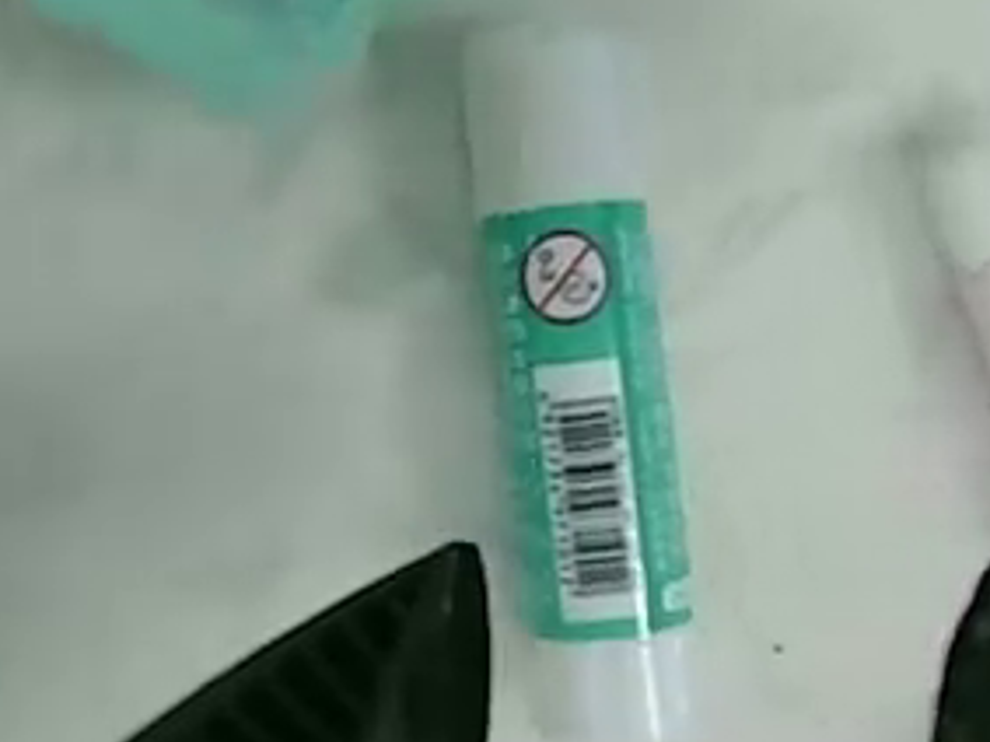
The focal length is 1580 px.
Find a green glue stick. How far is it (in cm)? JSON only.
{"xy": [571, 274], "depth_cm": 18.3}
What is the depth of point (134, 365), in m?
0.196
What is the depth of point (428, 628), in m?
0.123
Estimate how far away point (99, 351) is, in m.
0.195
